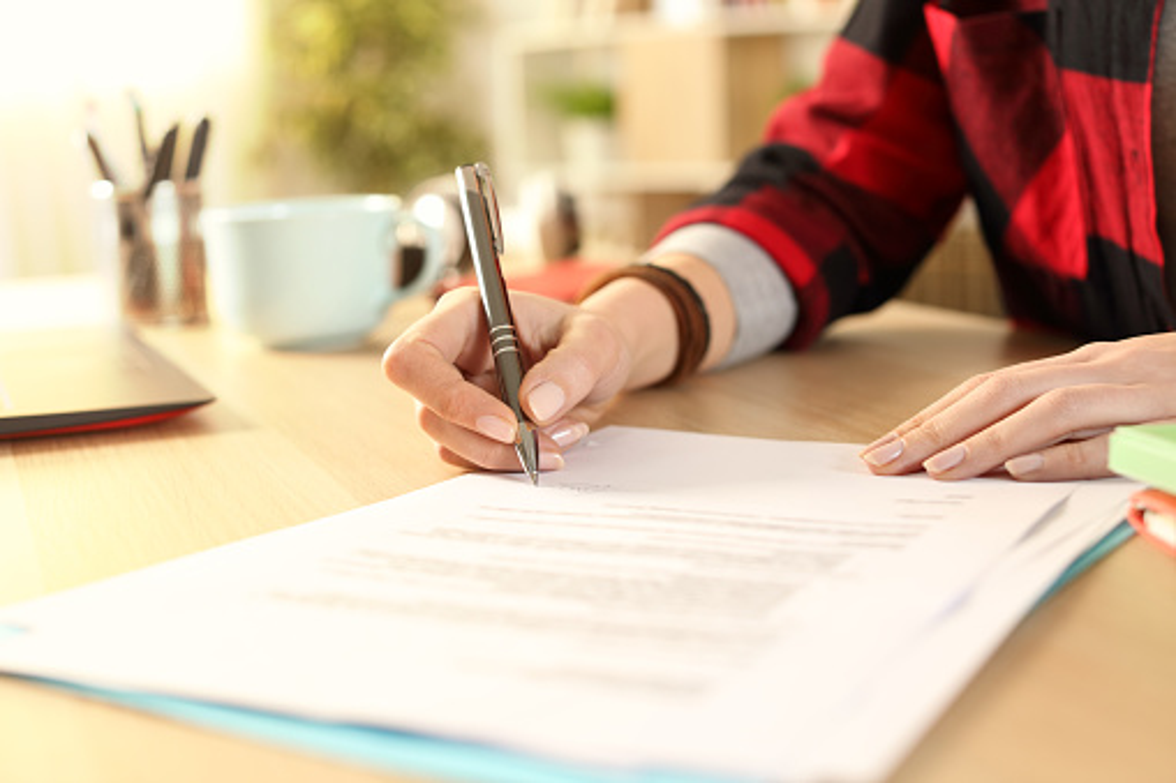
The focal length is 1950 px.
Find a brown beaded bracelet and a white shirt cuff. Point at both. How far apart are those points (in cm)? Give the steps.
Brown beaded bracelet: at (682, 312), depth ≈ 90.9 cm
White shirt cuff: at (742, 285), depth ≈ 95.5 cm
Offset across the image ≈ 3.5 cm
Depth offset = 95.5 − 90.9 = 4.6 cm
Total distance = √(offset across the image² + depth offset²) = √(3.5² + 4.6²) = 5.8 cm
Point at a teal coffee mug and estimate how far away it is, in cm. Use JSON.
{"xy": [313, 269], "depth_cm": 104.7}
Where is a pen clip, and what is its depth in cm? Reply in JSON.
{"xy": [490, 204], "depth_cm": 81.8}
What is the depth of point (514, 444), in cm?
75.9
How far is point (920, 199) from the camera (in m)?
1.051
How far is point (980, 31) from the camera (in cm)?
97.4
